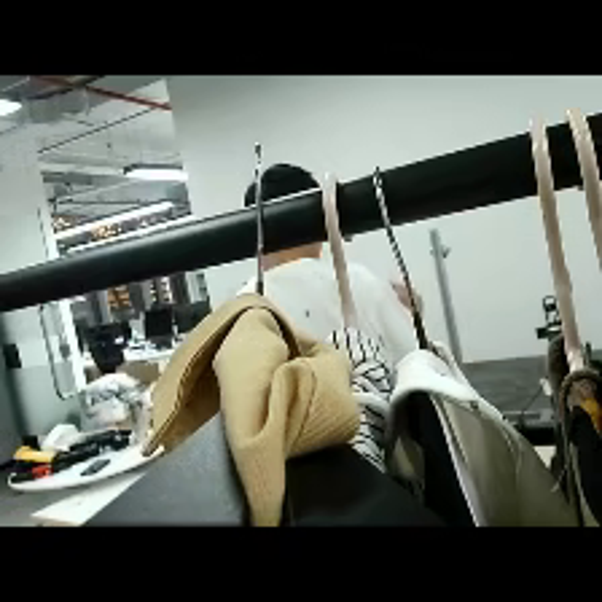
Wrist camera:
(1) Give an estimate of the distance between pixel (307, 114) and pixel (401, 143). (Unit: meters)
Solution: approx. 0.562 m
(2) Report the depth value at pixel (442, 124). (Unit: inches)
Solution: approx. 125.0 in
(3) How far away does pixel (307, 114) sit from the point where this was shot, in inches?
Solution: approx. 135.5 in
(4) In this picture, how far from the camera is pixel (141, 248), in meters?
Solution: approx. 0.351 m
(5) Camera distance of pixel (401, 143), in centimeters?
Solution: approx. 326.1 cm
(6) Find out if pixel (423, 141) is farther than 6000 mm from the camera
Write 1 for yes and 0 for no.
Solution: 0
